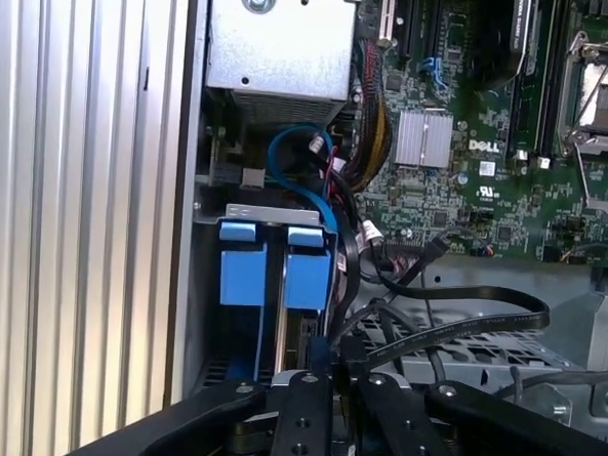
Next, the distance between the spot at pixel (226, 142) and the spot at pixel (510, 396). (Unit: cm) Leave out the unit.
22.8
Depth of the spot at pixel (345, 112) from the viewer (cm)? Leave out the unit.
31.8
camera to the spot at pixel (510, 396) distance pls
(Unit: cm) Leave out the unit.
25.1
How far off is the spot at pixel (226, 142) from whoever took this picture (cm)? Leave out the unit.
21.0
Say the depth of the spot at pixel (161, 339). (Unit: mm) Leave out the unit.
348
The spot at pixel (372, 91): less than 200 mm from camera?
no
